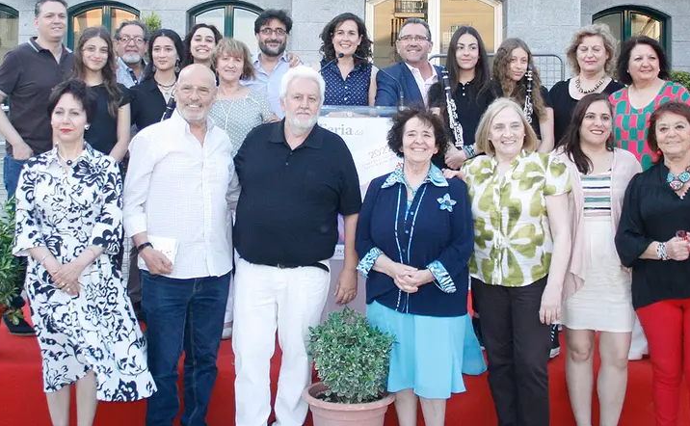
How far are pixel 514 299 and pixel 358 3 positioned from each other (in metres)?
8.75

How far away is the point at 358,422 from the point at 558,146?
1.83m

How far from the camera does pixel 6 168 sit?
4.87 m

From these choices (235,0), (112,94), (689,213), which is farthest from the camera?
(235,0)

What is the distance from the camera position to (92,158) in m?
3.81

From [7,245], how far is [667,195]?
140 inches

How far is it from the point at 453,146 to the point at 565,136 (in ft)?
2.10

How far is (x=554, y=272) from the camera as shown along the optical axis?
3692mm

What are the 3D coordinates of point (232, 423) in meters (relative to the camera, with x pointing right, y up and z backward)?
(-0.64, -1.20, -4.37)

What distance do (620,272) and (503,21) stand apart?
883cm

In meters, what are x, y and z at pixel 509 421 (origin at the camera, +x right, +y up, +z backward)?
(0.85, -1.08, -3.95)

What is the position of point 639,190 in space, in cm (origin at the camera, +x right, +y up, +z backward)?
(147, 11, -376)

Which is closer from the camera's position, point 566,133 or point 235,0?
point 566,133

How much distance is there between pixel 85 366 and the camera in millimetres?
3801

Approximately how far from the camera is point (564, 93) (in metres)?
5.01

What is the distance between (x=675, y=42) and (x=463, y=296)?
12.0 m

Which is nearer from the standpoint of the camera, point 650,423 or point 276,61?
point 650,423

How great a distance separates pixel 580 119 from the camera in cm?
397

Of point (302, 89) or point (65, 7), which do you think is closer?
point (302, 89)

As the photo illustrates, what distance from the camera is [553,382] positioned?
4229 mm

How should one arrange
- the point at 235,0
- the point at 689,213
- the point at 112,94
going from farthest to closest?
the point at 235,0
the point at 112,94
the point at 689,213

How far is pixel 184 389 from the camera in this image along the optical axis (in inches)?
163

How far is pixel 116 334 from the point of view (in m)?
3.82
